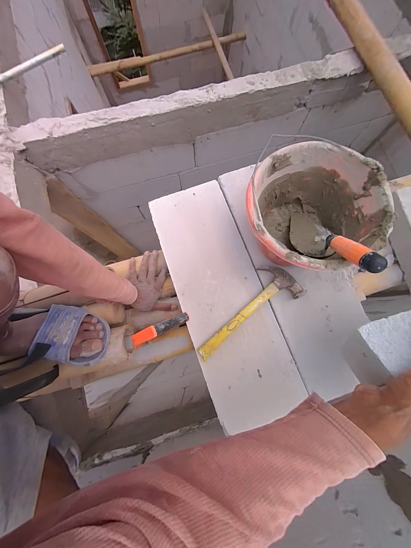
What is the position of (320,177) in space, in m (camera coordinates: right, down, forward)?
(0.246, -0.207, 0.428)

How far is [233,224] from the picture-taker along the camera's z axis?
51.9 cm

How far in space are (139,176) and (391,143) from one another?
5.397 ft

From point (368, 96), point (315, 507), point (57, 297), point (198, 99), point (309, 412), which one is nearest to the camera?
point (309, 412)

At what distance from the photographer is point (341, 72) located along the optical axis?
864mm

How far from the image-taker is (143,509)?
0.565 feet

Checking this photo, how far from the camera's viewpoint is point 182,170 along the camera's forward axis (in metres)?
1.088

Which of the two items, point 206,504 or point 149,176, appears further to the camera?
point 149,176

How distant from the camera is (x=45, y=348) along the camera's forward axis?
38.2 cm

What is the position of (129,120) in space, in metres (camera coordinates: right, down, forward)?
(-0.297, -0.597, 0.779)

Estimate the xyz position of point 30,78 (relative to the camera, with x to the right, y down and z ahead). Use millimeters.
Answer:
(-909, -1015, 1041)

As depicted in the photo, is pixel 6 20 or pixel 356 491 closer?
pixel 356 491

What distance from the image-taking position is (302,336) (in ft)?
1.491

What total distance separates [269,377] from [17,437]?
18.15 inches

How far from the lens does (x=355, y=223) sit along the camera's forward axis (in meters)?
0.400

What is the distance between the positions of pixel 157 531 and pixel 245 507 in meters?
0.081

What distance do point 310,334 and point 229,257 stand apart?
25.6cm

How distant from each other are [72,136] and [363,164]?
37.57 inches

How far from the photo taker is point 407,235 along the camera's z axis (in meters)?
0.533

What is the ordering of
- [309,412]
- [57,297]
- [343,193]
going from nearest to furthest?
[309,412] → [343,193] → [57,297]

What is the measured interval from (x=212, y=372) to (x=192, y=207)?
40.3 centimetres

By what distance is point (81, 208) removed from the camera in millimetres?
1097

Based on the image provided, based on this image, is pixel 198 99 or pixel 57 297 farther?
pixel 198 99
